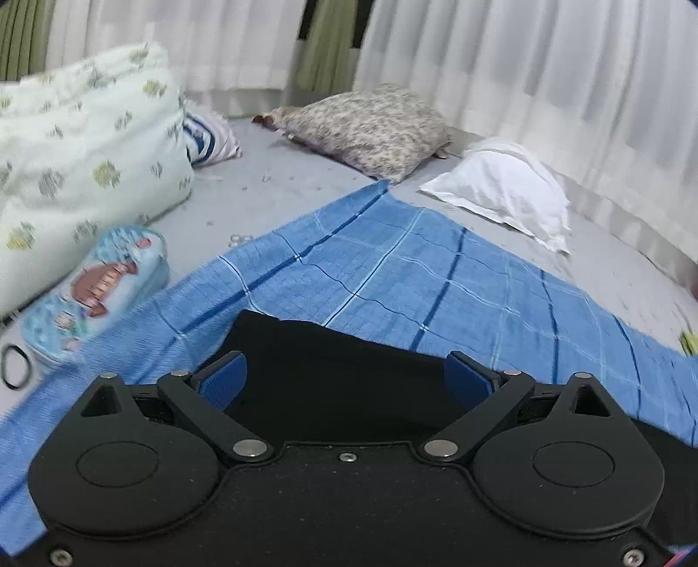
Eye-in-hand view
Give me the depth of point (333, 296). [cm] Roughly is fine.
Roughly 43 cm from the viewpoint.
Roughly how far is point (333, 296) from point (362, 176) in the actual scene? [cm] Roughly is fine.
Somewhere around 52 cm.
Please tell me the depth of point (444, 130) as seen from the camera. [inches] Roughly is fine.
Roughly 45 in.
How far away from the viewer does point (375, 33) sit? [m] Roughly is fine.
The depth is 1.27 m.
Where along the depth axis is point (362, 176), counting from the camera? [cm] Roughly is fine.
About 86 cm from the camera.
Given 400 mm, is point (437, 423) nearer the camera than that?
Yes.
